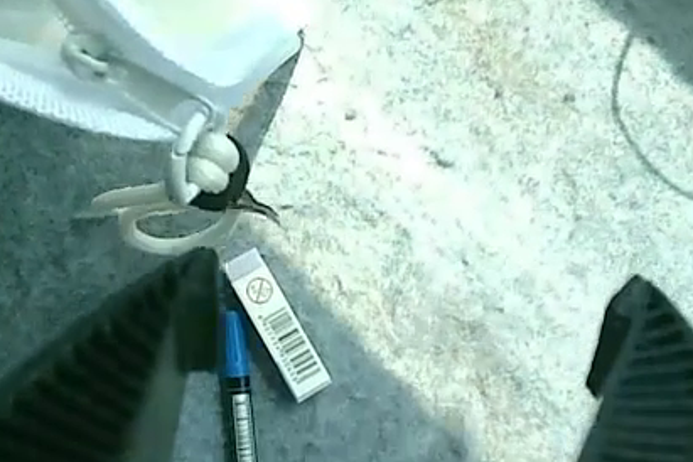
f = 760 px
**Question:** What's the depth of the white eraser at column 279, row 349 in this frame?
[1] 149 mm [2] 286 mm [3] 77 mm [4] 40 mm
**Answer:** 2

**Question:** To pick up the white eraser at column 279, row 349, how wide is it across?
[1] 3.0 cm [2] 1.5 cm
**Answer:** 2

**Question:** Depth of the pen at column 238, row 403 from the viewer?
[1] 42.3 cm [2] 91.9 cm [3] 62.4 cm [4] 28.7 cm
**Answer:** 4

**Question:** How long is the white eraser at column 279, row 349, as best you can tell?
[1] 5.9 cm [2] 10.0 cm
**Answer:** 1

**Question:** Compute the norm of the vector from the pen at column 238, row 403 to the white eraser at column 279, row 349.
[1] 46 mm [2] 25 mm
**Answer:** 2

